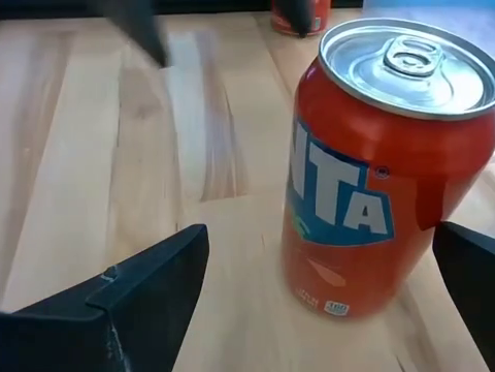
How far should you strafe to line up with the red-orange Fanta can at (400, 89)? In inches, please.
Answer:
Right: 0.7 inches
